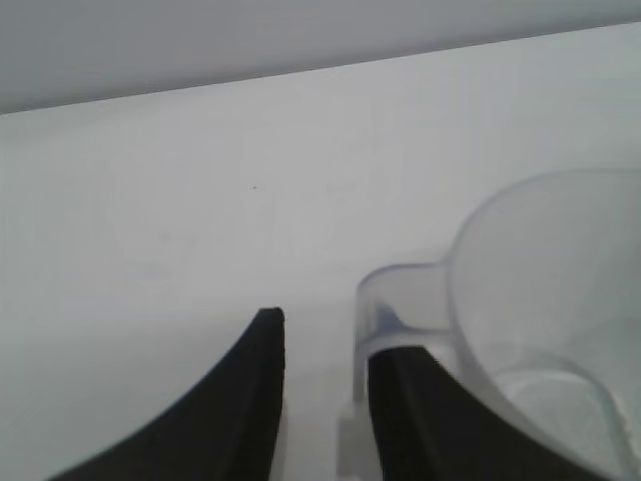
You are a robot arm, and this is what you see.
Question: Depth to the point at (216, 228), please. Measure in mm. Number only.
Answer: 225

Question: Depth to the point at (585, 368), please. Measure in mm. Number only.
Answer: 160

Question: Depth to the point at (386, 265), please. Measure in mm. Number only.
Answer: 201

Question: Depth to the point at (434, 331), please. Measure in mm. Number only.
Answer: 175

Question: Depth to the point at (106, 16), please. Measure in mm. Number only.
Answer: 294

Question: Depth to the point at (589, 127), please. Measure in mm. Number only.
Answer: 258

